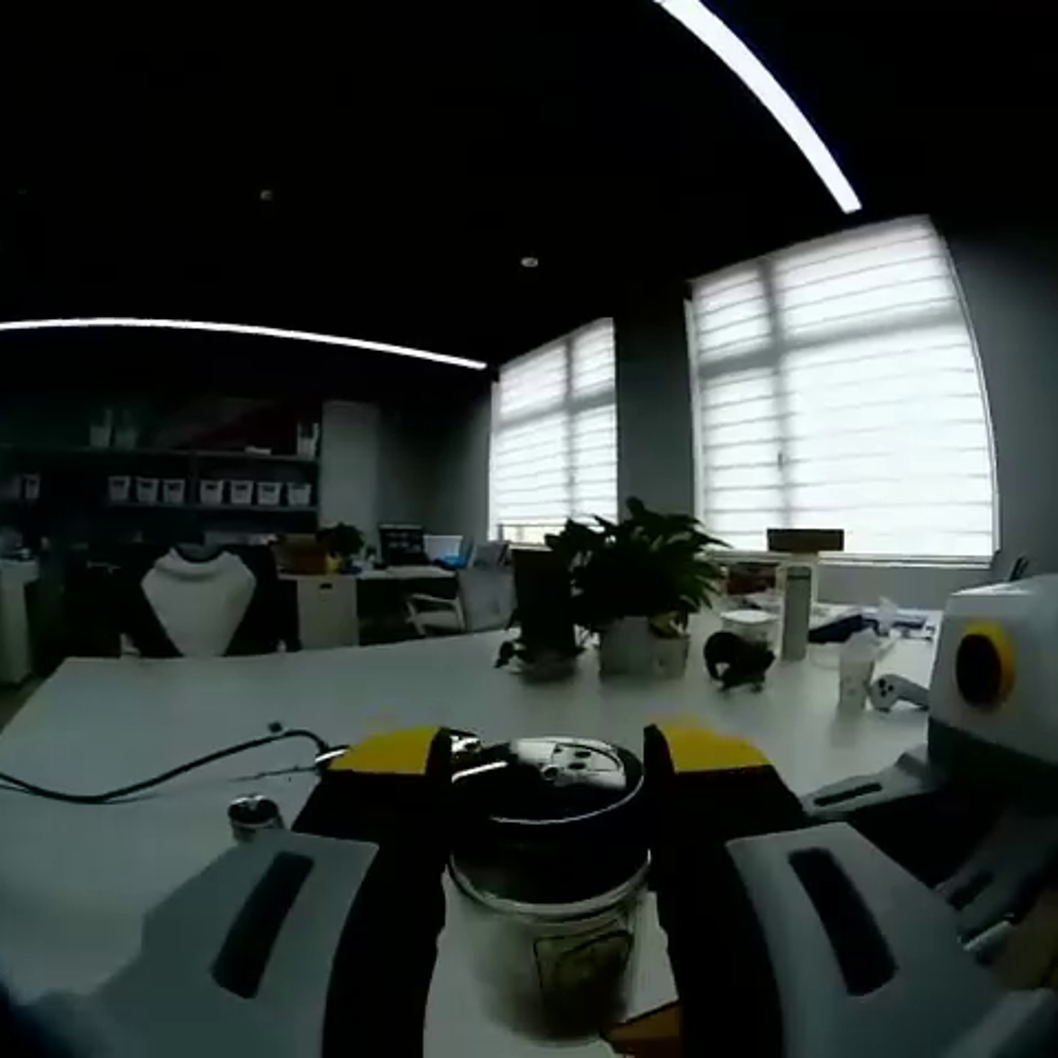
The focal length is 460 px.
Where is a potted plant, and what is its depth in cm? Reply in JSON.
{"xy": [642, 571], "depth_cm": 91.1}
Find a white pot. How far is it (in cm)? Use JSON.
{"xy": [633, 651], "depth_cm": 89.8}
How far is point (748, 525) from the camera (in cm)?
239.7
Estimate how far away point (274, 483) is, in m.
4.25
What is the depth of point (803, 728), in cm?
58.2
